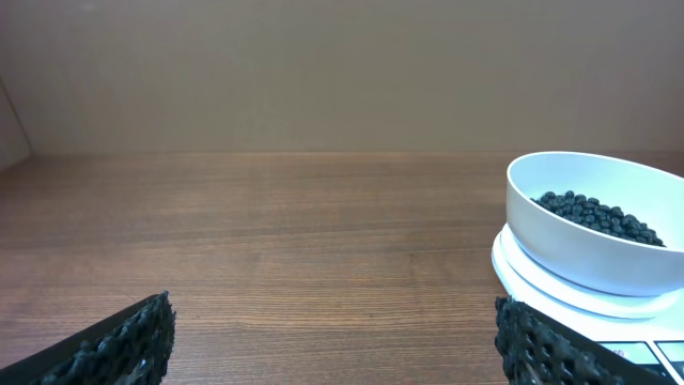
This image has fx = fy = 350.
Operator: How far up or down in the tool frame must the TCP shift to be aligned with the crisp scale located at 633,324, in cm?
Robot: Down by 14cm.
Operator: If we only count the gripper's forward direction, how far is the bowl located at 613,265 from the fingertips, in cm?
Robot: 13cm.
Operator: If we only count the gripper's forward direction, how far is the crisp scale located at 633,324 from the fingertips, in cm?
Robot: 13cm.
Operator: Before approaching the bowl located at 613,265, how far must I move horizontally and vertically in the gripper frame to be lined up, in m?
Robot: Right by 0.20m / down by 0.08m.
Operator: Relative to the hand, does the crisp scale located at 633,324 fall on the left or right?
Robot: Right.
